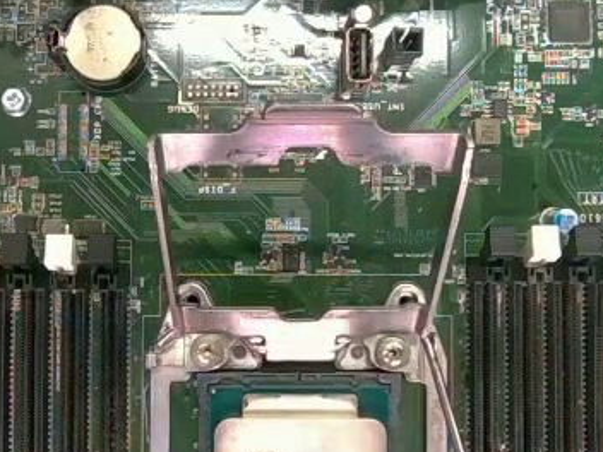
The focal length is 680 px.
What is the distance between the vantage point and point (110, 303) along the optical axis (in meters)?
0.171

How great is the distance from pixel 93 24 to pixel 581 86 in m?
0.129

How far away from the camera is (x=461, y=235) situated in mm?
179

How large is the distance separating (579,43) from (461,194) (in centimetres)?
5.2

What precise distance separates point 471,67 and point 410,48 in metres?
0.018

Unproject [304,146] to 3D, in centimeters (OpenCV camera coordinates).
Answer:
(0.0, -2.0, 17.6)

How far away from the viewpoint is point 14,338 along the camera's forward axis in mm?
169

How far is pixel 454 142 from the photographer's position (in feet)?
0.582

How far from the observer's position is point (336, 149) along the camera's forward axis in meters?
0.177

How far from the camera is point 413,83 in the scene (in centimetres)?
18.1

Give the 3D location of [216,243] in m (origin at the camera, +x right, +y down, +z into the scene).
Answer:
(-0.022, 0.005, 0.176)

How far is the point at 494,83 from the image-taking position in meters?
0.183

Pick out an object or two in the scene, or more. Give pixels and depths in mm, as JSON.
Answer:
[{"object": "coin battery", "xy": [103, 43], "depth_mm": 171}, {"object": "green motherboard", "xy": [576, 161], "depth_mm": 183}, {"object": "cpu cover", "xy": [232, 158], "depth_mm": 173}]

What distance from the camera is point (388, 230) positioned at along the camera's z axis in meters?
0.179

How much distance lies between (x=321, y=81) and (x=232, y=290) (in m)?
0.059

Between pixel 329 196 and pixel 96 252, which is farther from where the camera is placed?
pixel 329 196

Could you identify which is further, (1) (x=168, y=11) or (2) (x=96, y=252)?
(1) (x=168, y=11)
